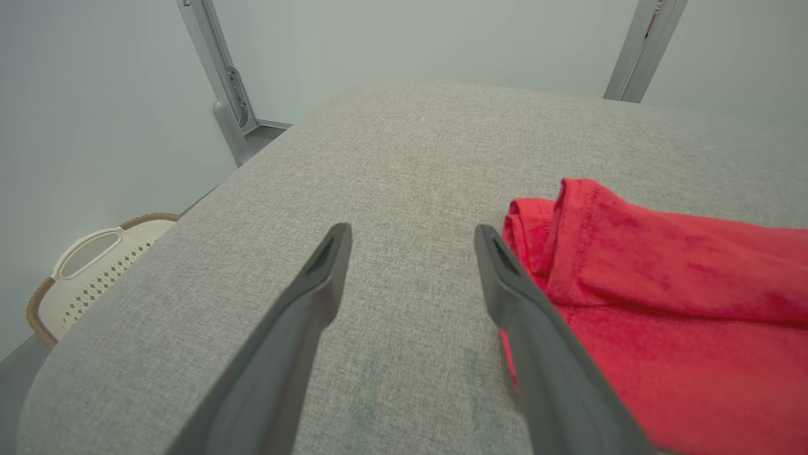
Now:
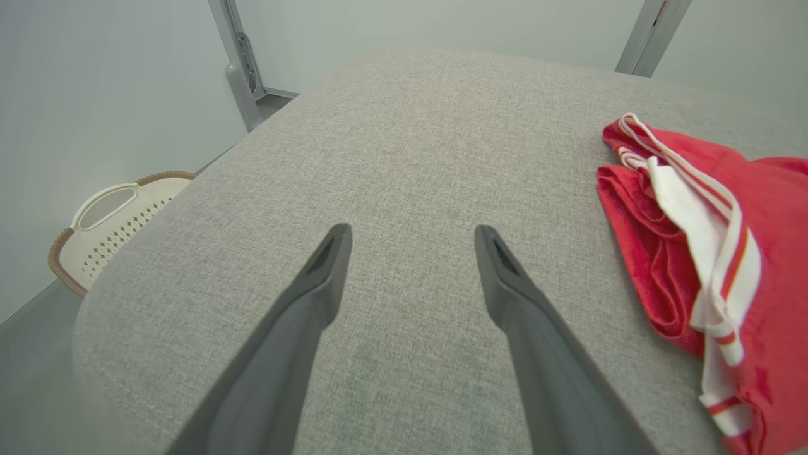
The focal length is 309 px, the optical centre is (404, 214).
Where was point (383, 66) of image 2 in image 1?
[360, 105]
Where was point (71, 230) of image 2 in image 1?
[51, 280]
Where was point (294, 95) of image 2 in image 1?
[287, 126]
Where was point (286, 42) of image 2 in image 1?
[275, 74]
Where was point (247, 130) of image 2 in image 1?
[237, 165]
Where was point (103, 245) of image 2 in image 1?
[86, 293]
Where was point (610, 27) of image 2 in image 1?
[598, 48]
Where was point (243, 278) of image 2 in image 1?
[184, 373]
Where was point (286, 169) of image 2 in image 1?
[246, 232]
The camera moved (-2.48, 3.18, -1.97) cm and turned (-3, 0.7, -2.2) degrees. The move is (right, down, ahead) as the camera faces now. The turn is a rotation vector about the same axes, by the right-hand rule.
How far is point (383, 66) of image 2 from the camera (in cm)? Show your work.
Same point in image 1: (360, 105)
Lens distortion: small
Corrected for the turn = (360, 105) rotated by (3, -0.7, 2.2) degrees = (360, 85)
Shift in x = 360 - 383 = -23 px
Pixels from centre = 360 - 404 = -44 px
Depth = (focal length · move right - pixels from centre · move ahead) / shift = (309 · (-2.48) - (-44) · (-1.97)) / (-23) = (-766.32 - 86.68) / (-23) = -853 / (-23) = 37.1 cm
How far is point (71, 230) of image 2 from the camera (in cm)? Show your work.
Same point in image 1: (51, 280)
Lens distortion: too large to triangulate
Estimated depth ≈ 44.9 cm
